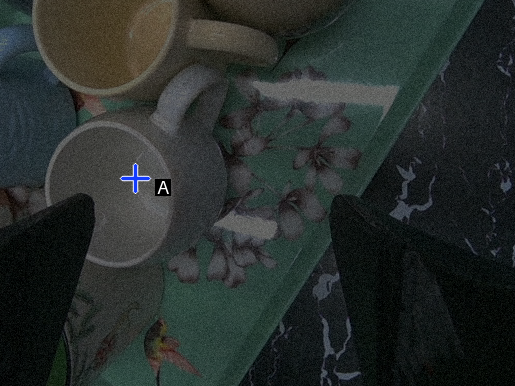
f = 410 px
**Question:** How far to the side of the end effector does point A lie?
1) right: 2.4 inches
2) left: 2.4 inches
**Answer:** 2

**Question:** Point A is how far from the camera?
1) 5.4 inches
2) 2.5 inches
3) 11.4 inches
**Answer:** 3

